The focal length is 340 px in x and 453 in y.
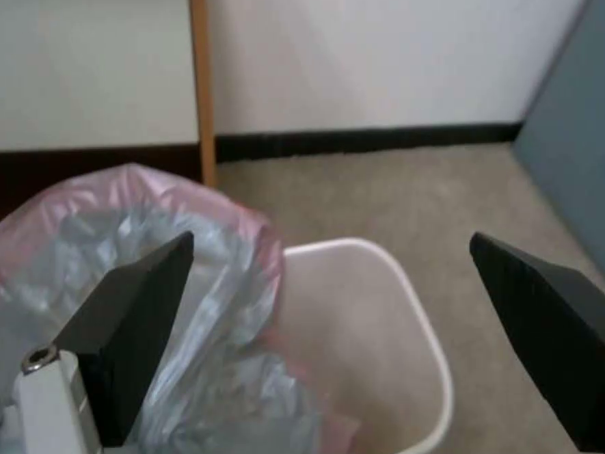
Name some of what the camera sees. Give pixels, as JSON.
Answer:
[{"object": "bag", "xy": [206, 288]}]

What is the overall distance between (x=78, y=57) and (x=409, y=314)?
0.946ft

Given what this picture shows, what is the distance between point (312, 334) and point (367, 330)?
0.054 meters

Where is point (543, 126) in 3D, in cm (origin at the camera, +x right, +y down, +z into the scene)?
(61.8, -19.3, 84.8)

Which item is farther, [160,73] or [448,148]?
[448,148]

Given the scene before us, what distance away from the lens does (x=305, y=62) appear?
661 mm

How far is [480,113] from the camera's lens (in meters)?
0.861

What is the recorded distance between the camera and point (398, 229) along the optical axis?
713 mm

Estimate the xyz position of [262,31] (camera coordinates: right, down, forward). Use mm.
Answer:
(-72, -267, 607)

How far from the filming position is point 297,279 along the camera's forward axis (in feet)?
0.917

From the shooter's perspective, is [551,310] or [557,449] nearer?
[551,310]

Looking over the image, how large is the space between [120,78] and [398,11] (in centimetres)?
55.6

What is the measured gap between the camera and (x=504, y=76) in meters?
0.810

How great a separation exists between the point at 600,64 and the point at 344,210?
0.596 m

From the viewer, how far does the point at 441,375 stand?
0.716ft

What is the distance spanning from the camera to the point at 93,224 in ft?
0.702

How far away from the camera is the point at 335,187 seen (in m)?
0.754

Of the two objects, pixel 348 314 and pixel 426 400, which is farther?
pixel 348 314
